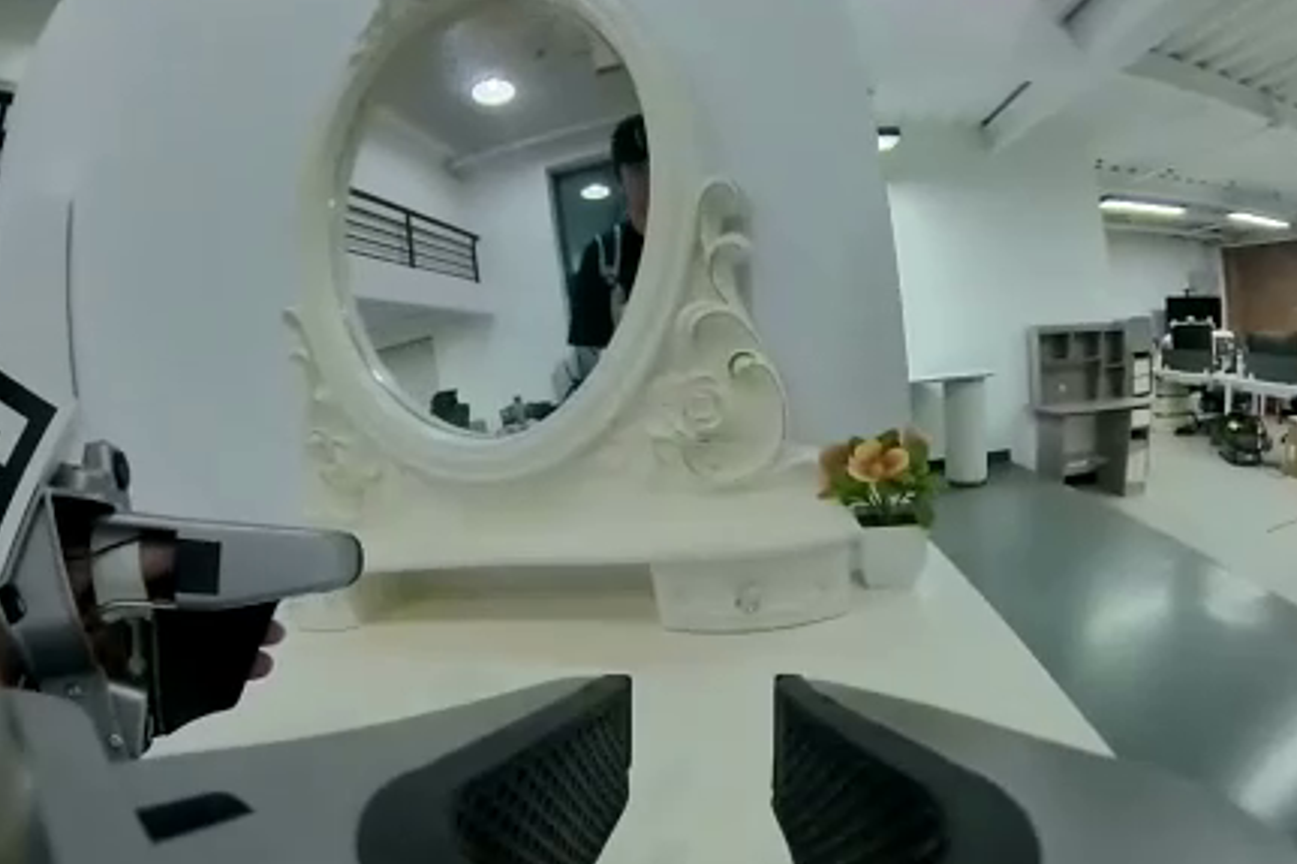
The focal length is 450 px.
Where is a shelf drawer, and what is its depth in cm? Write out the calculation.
Position in the image: (744, 576)
Edge pixels: (656, 601), (854, 581)
Size in pixels = √((854 − 656)² + (601 − 581)²) = 199 px
Real size ≈ 17.2 cm
Depth = focal length × real size / size in pixels = 450 × 17.2 / 199 = 38.9 cm
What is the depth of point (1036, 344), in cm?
285.3
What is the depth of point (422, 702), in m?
0.317
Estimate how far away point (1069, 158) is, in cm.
256.2
